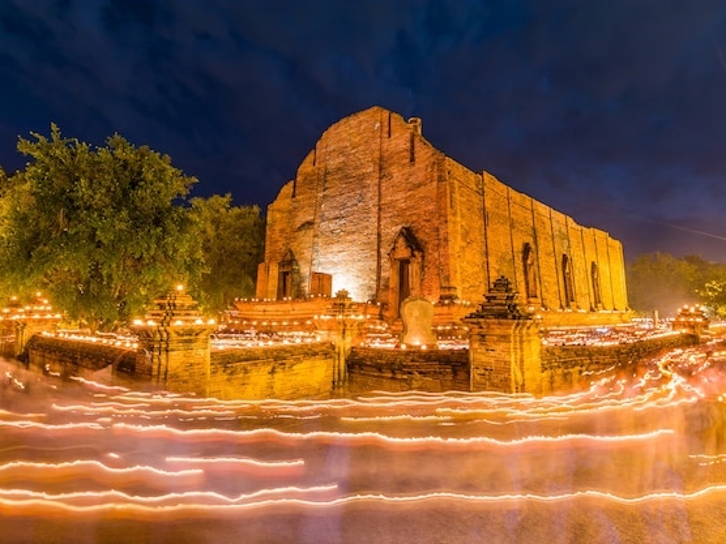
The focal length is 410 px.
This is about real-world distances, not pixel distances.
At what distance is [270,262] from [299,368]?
15835 mm

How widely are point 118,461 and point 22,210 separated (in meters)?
13.7

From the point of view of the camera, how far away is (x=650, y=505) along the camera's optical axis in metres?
3.03

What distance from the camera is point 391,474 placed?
3445mm

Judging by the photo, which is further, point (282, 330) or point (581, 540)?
point (282, 330)

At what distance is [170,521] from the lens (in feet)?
8.42

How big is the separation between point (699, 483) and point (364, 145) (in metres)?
21.3

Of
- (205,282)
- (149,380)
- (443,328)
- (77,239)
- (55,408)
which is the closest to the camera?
(55,408)

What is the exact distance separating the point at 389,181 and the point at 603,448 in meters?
18.2

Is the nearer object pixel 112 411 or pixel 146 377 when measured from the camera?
pixel 112 411

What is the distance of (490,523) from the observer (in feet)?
8.95

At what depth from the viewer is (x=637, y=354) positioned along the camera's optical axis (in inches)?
459

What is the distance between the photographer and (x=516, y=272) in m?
23.8

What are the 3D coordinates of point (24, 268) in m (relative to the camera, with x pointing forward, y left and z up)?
(12.17, 10.05, 0.12)

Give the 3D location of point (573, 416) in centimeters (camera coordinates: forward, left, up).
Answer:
(547, -279, -191)

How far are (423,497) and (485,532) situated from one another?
529mm

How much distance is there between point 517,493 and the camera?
3.17m

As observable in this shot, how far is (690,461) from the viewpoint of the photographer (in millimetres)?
3898

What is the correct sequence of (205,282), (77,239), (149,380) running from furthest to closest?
1. (205,282)
2. (77,239)
3. (149,380)

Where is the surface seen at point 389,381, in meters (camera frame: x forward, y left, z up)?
(9.77, -0.64, -2.60)

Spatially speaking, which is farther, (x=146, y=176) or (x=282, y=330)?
(x=282, y=330)

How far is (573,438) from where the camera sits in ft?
14.8

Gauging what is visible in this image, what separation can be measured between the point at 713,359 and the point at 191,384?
8788mm
